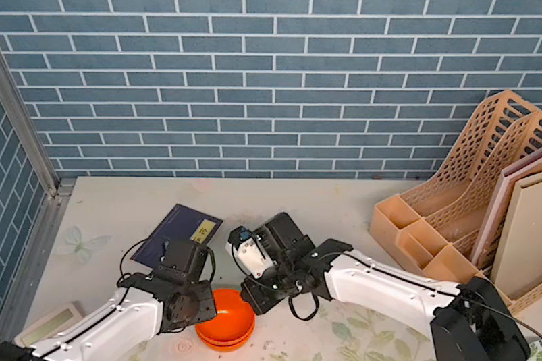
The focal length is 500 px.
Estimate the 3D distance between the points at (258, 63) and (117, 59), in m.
0.287
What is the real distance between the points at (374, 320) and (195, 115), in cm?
59.2
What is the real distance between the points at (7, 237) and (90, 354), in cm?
69.8
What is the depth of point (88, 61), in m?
1.013
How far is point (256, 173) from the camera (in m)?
1.278
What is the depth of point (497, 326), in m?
0.555
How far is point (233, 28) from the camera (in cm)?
96.2
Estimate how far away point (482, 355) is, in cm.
54.1
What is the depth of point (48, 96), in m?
1.078
